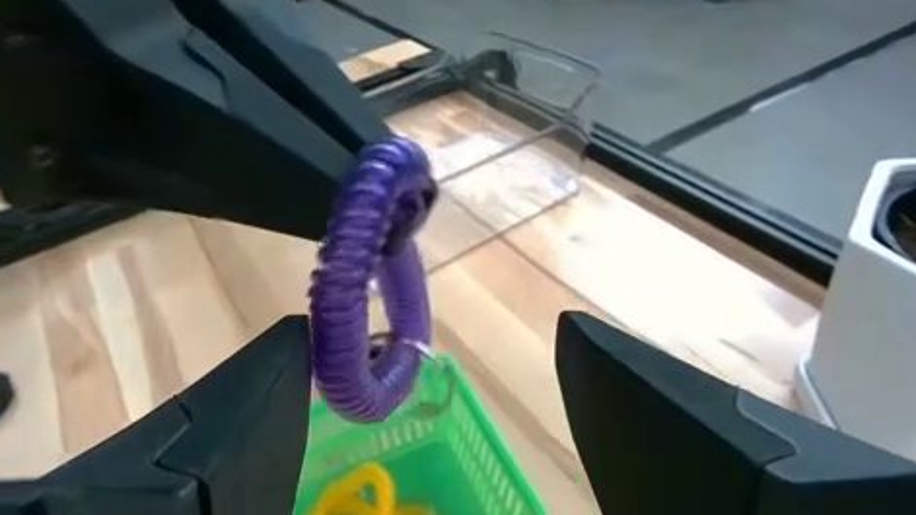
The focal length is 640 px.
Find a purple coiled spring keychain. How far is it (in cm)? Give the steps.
Pixel: (364, 370)
Edges: (366, 422), (377, 145)
Size in pixels = sqrt((377 - 366)**2 + (422 - 145)**2) = 277 px
Physical size ~ 4.8 cm
Distance from the camera = focal length * physical size / size in pixels = 640 * 4.8 / 277 = 11.1 cm
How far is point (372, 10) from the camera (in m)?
3.67
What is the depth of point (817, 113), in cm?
226.4
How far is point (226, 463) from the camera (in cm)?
6.2
